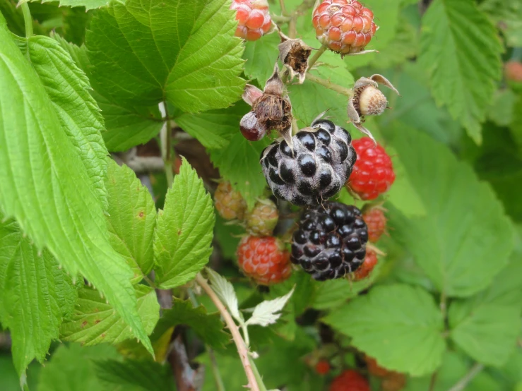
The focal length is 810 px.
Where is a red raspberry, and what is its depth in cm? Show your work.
Pixel: (371, 169)
Opposite edges: (369, 137), (372, 199)
Span in pixels = sqrt((372 - 369)**2 + (199 - 137)**2) = 62 px
Actual span ~ 1.0 cm
Depth = focal length * actual span / span in pixels = 810 * 1.0 / 62 = 13.1 cm
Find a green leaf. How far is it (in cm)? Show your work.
Pixel: (72, 106)
Opposite edges: (42, 37), (106, 207)
Span in pixels = sqrt((106 - 42)**2 + (207 - 37)**2) = 182 px
Actual span ~ 2.6 cm
Depth = focal length * actual span / span in pixels = 810 * 2.6 / 182 = 11.6 cm
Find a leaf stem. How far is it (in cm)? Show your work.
Pixel: (167, 147)
Opposite edges: (164, 100), (169, 188)
Span in pixels = sqrt((169 - 164)**2 + (188 - 100)**2) = 88 px
Actual span ~ 1.5 cm
Depth = focal length * actual span / span in pixels = 810 * 1.5 / 88 = 13.8 cm
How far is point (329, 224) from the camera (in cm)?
13.4
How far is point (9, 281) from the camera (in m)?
0.115
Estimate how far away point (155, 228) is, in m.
0.127
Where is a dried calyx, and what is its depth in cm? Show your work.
Pixel: (267, 110)
Opposite edges: (260, 139), (276, 65)
Span in pixels = sqrt((276 - 260)**2 + (139 - 65)**2) = 76 px
Actual span ~ 1.1 cm
Depth = focal length * actual span / span in pixels = 810 * 1.1 / 76 = 11.7 cm
